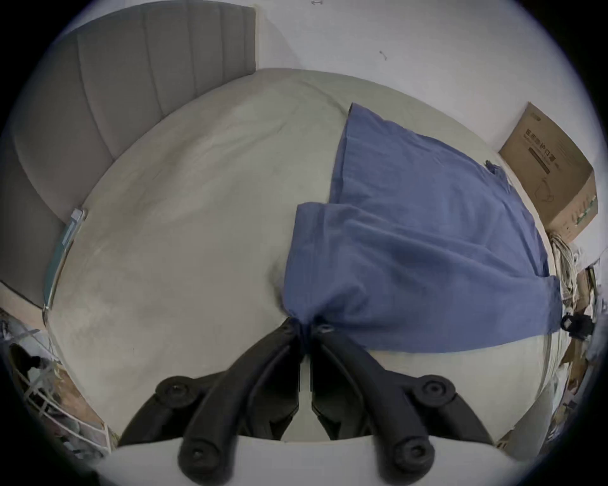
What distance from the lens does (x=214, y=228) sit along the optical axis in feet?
0.445

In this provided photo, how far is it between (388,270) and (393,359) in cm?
7.6

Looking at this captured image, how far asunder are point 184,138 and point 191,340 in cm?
28.0

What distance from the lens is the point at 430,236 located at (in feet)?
0.488

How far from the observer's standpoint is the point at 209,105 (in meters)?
0.288

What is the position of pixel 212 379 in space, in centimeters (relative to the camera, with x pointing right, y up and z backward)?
(-3.7, -5.5, -5.3)

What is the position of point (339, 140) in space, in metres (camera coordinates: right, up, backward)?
(0.048, 0.142, -0.218)

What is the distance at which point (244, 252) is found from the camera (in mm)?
128

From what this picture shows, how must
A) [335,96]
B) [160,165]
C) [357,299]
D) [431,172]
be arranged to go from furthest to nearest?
[335,96], [431,172], [160,165], [357,299]

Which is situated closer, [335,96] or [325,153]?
[325,153]

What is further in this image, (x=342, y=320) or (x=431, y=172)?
(x=431, y=172)

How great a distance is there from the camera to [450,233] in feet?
0.518

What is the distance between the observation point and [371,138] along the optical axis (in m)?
0.232

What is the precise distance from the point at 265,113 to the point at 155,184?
8.17 inches

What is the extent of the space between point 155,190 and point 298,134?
19.5 centimetres

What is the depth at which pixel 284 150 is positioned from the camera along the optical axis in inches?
7.65

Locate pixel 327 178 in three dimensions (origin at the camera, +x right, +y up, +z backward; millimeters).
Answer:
(23, 67, -175)

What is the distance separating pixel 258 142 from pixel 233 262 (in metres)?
0.162

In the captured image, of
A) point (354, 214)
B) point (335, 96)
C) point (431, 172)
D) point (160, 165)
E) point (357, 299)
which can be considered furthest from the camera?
point (335, 96)

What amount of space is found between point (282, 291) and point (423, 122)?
1.816 ft

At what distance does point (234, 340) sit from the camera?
98 mm

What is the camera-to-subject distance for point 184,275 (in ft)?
0.373

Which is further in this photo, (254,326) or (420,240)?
(420,240)
